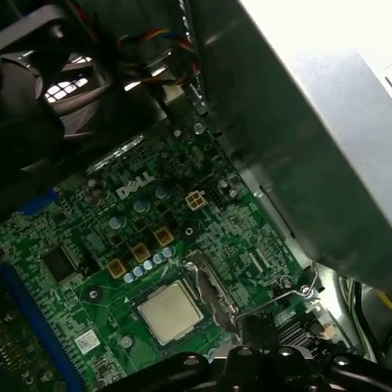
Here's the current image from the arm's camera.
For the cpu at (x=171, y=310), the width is 3.3 cm.
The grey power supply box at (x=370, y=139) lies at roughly 8.1 cm from the camera.
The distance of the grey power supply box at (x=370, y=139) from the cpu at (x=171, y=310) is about 17.1 cm.
